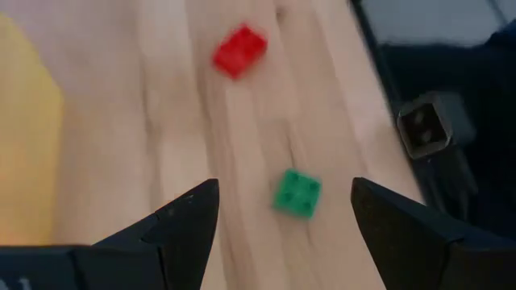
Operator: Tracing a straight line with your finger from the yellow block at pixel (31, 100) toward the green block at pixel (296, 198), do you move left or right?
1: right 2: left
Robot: 1: right
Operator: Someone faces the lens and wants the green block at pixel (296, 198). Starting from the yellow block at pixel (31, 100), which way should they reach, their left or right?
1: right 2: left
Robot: 2: left
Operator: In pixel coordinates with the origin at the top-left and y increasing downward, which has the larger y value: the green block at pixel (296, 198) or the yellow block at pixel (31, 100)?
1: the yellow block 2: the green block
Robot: 2: the green block
